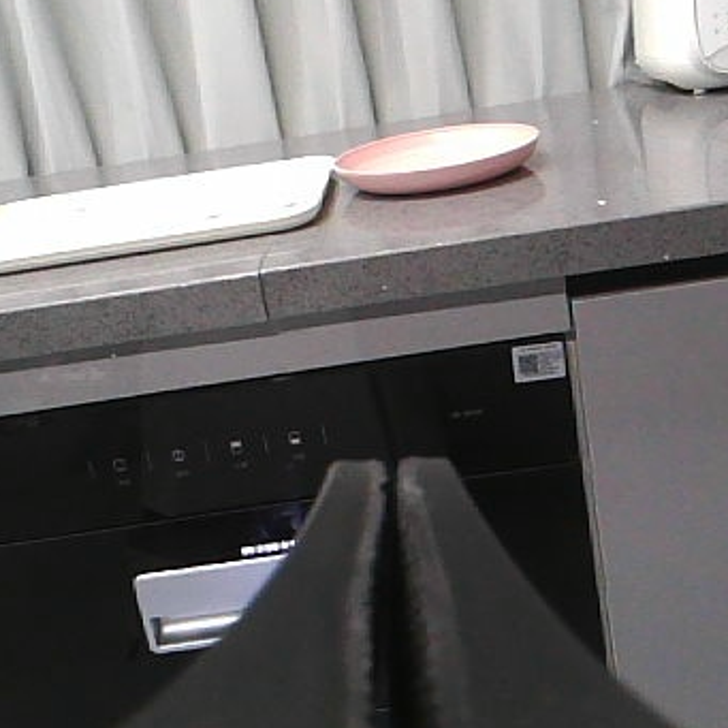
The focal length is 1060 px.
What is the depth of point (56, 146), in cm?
142.8
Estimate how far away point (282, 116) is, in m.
1.457
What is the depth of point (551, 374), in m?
0.831
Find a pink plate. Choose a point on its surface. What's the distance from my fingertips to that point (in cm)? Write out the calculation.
Where the fingertips would meet: at (394, 540), depth ≈ 12.0 cm
Pink plate: at (451, 156), depth ≈ 103.8 cm
Forward = object depth - fingertip depth = 103.8 - 12.0 = 91.8 cm
Right of the fingertips ≈ 5.7 cm
Down from the fingertips ≈ -14.8 cm
Distance = √(forward² + right² + down²) = √(91.8² + 5.7² + (-14.8)²) = 93.2 cm
